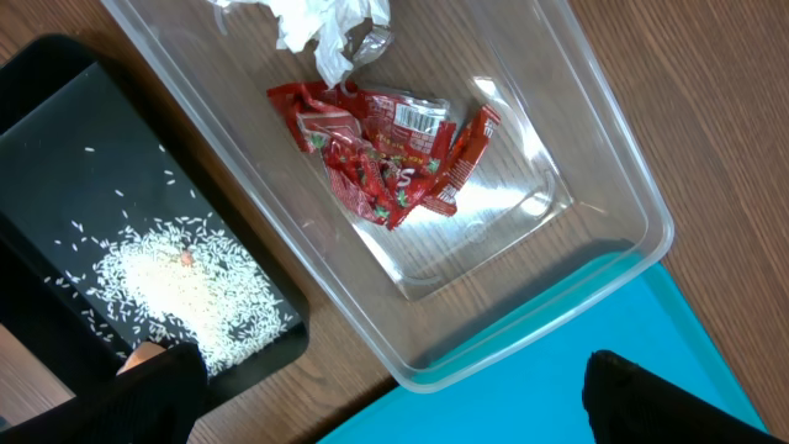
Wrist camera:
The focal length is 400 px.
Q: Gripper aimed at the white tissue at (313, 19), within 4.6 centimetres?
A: no
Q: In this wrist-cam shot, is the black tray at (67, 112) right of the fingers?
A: no
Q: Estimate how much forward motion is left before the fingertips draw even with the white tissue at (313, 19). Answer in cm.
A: 19.8 centimetres along the approach axis.
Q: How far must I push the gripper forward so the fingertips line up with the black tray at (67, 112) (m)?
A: Close to 0.226 metres.
